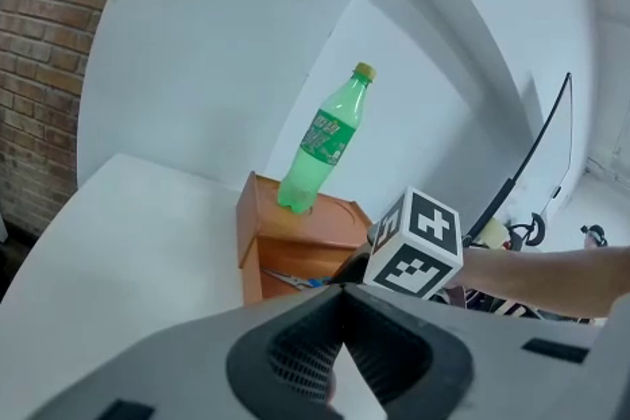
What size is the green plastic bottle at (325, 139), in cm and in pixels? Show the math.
True span ≈ 23.1 cm
Edges: (289, 206), (366, 65)
Span in pixels = √((366 - 289)² + (206 - 65)²) = 161 px
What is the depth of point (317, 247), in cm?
29.8
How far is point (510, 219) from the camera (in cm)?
89.3
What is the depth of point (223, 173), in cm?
38.5
